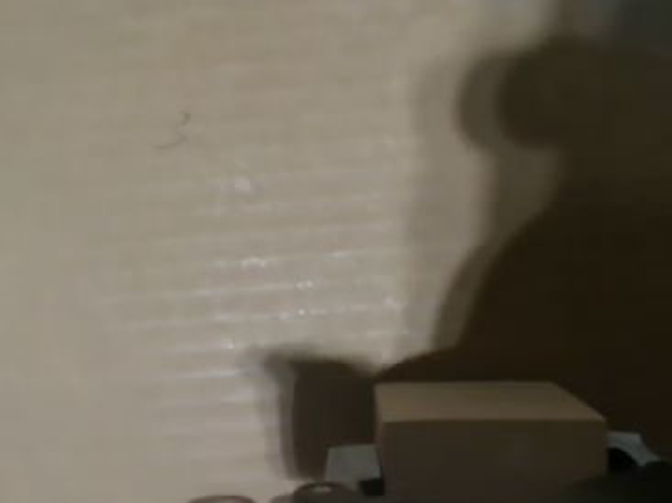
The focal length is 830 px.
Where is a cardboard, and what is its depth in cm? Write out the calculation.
Pixel: (483, 443)
Endpoints: (379, 452), (606, 452)
Size in the image = 606 - 379 = 227 px
True size ≈ 4.5 cm
Distance = focal length × true size / size in the image = 830 × 4.5 / 227 = 16.5 cm
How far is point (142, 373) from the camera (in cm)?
24.4
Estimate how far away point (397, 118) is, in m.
0.24
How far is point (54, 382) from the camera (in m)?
0.25
